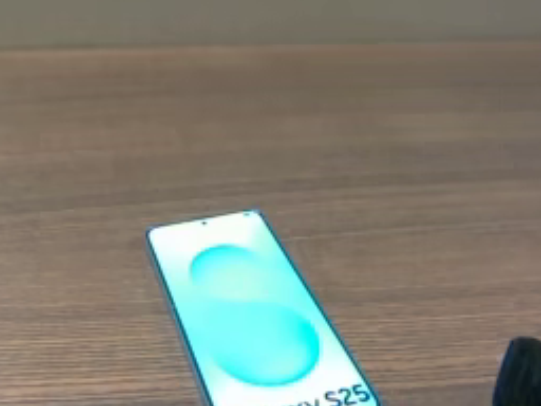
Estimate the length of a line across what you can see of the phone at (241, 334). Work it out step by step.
Real size ≈ 6.8 cm
Edge pixels: (189, 354), (320, 306)
Size in the image = sqrt((320 - 189)^2 + (354 - 306)^2) = 140 px
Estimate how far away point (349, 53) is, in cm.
61.6
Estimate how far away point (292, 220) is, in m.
0.404
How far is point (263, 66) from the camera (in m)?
0.587
